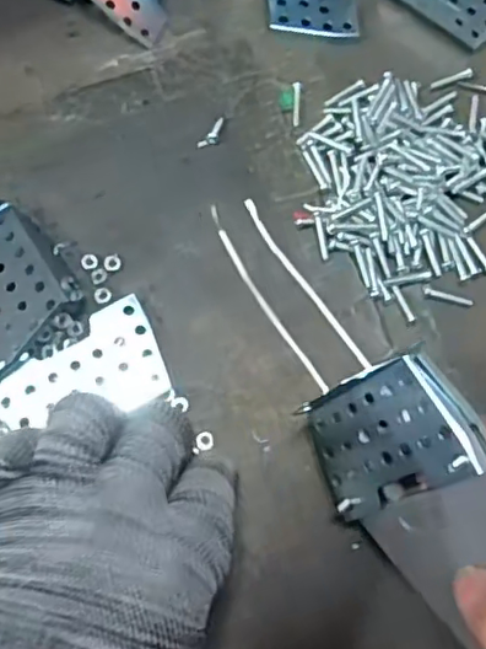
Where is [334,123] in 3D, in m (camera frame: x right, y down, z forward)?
(0.044, -0.096, 0.337)

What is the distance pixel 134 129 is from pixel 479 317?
18.1 centimetres

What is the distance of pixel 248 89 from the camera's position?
1.129 feet

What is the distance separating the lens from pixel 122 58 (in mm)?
350

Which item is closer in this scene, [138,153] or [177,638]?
[177,638]

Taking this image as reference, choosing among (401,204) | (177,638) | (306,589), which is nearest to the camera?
(177,638)

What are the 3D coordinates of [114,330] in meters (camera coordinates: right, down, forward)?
(-0.054, 0.002, 0.307)

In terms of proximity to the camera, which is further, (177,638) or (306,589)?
(306,589)

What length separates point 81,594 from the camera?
0.674 feet

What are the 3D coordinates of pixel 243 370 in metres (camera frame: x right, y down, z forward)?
(0.000, 0.019, 0.309)

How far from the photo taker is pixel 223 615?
0.945 feet

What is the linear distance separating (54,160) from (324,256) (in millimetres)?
133

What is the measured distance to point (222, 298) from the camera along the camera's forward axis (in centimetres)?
31.7

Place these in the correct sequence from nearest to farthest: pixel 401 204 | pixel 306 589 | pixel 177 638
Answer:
1. pixel 177 638
2. pixel 306 589
3. pixel 401 204

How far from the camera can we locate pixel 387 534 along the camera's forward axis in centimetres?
27.5

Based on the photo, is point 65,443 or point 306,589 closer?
point 65,443

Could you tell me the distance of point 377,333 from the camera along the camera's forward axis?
315 millimetres

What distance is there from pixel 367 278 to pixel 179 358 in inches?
3.56

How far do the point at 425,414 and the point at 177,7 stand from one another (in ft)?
0.790

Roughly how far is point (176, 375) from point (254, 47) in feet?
0.550

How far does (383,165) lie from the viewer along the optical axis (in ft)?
1.077

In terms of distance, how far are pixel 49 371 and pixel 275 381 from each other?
0.093m

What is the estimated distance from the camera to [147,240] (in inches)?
12.72
